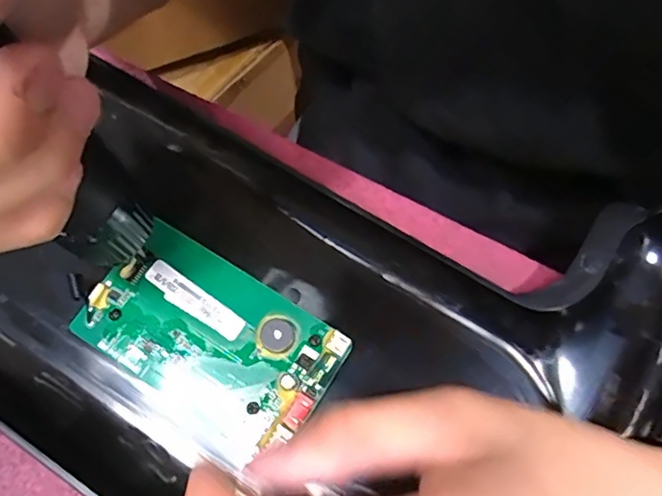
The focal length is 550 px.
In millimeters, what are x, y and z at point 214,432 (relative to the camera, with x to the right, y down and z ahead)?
(-47, 74, 222)

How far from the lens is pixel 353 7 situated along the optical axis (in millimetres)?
328

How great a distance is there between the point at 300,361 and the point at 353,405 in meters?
0.08

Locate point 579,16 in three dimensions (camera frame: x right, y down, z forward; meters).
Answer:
(0.123, -0.114, 0.274)

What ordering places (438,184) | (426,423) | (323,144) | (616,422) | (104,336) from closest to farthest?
1. (426,423)
2. (616,422)
3. (104,336)
4. (438,184)
5. (323,144)

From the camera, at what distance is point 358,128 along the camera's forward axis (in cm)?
40.6

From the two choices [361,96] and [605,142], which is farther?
[361,96]

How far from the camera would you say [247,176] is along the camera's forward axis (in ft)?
0.84

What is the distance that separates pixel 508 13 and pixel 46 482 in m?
0.31

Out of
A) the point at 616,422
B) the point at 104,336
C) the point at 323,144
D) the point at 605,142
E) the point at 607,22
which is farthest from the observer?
the point at 323,144

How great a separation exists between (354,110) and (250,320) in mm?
227

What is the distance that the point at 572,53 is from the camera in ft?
0.95

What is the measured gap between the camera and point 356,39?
1.124 ft

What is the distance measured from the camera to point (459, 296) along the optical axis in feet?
0.78

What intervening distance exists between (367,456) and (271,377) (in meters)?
0.09

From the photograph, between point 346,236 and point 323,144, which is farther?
point 323,144

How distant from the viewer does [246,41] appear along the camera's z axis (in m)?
0.59

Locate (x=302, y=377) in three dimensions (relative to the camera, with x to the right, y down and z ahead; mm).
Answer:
(-11, 53, 227)

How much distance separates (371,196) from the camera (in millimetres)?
256

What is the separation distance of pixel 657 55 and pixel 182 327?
9.98 inches

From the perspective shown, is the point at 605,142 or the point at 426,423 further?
the point at 605,142

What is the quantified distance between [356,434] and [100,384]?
0.14 meters

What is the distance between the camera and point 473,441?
137 millimetres
